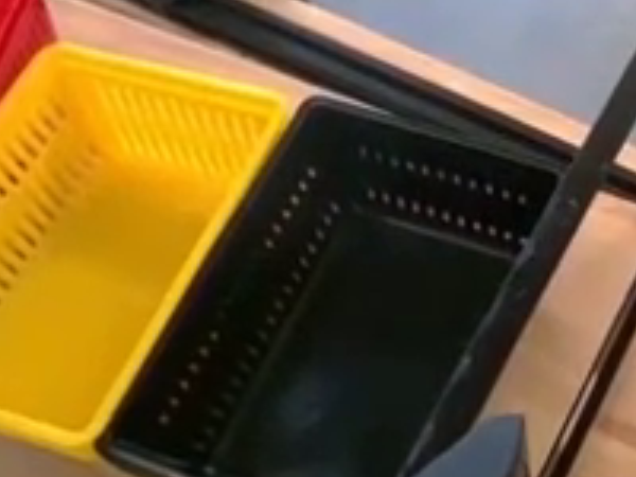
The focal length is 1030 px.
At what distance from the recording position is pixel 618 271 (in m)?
0.423

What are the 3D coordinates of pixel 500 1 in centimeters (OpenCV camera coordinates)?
(32.3, -41.8, 181.2)

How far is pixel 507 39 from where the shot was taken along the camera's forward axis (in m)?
1.763

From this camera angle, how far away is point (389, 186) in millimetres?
439

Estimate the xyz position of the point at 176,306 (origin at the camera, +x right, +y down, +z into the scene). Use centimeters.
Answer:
(-4.8, 2.5, 40.0)

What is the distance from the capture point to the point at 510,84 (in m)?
1.705

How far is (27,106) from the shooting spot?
491mm

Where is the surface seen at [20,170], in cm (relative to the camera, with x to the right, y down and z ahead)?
(-12.4, -2.9, 50.0)

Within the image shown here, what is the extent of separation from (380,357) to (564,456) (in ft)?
0.289

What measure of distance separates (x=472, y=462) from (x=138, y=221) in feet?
1.451

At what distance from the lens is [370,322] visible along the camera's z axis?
438mm

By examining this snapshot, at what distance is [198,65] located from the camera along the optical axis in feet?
1.906

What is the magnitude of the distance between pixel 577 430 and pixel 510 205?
4.00 inches

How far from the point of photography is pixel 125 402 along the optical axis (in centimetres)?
38.6

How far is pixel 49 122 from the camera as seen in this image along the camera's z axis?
1.651 ft

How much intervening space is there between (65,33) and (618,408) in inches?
14.45
